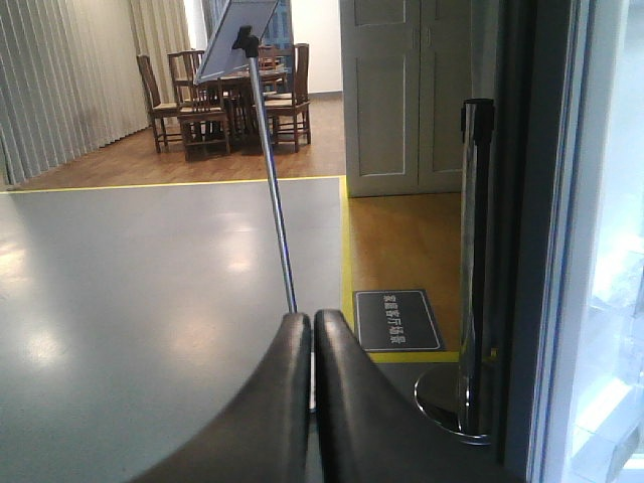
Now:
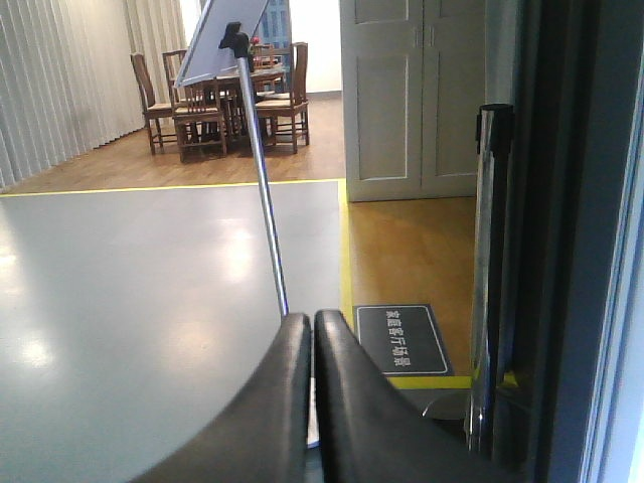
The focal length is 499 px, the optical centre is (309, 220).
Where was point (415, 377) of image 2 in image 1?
[409, 353]
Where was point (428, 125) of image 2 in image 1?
[425, 123]
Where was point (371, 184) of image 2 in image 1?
[370, 180]
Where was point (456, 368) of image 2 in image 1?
[447, 345]
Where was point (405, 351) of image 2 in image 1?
[400, 330]
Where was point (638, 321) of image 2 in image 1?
[576, 264]
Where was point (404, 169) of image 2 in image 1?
[401, 166]
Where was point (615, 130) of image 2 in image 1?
[552, 111]
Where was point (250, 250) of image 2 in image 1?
[254, 241]
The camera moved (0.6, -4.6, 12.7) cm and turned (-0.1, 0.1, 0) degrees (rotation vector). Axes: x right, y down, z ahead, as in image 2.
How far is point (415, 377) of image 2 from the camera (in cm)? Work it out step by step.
Same point in image 1: (409, 353)
Lens distortion: small
Corrected for the turn = (409, 353) rotated by (0.1, -0.1, 0) degrees = (408, 352)
Shift in y = 352 - 377 = -25 px
Pixels from centre = 352 - 220 = 132 px
Depth = (focal length * move down - pixels from centre * move ahead) / shift = (499 * (-4.6) - 132 * 12.7) / (-25) = (-2295.4 - 1676.4) / (-25) = -3971.8 / (-25) = 158.9 cm
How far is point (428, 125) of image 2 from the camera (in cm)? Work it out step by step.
Same point in image 1: (425, 123)
Lens distortion: small
Corrected for the turn = (425, 123) rotated by (0.1, -0.1, 0) degrees = (424, 122)
Shift in x = 424 - 428 = -4 px, too small to triangulate
Estimated depth ≈ 318.9 cm
